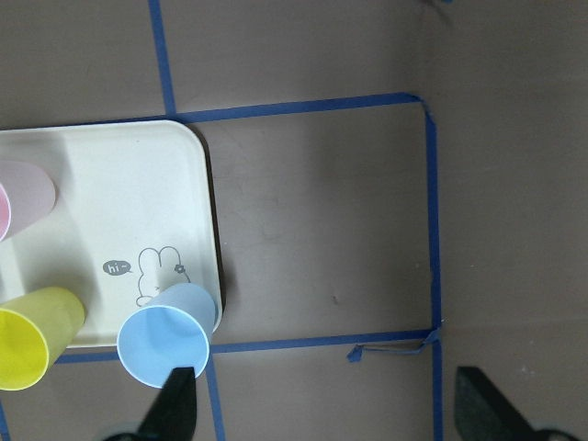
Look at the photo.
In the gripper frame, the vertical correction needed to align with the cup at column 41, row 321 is 5.0 centimetres down.
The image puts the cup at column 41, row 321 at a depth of 36.3 centimetres.
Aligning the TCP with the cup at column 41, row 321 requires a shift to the left.
